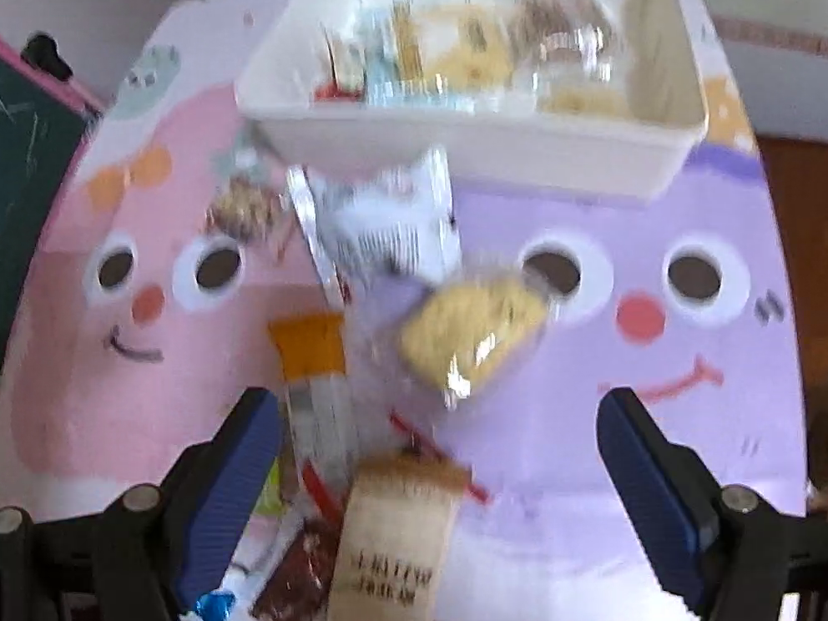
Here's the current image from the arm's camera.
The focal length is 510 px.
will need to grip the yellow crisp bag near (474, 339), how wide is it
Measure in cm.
6.0 cm
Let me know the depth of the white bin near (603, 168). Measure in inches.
12.3 in
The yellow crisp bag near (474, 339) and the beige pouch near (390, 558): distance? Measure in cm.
13.3 cm
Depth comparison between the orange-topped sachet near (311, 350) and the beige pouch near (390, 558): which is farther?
the orange-topped sachet
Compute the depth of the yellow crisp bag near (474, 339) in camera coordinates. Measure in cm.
28.8 cm
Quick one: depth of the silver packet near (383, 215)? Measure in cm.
30.1 cm
